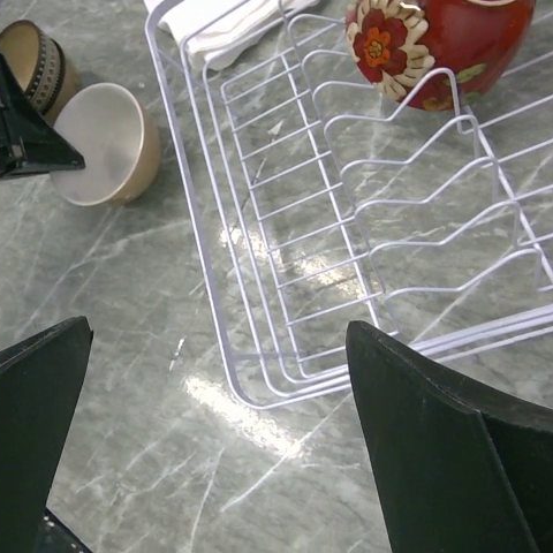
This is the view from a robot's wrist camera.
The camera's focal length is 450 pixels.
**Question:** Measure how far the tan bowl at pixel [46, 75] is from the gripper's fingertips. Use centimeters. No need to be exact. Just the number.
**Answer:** 40

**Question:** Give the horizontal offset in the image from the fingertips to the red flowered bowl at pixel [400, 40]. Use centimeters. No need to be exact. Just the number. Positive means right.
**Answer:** +11

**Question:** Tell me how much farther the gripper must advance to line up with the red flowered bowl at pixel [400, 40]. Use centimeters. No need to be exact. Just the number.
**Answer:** 20

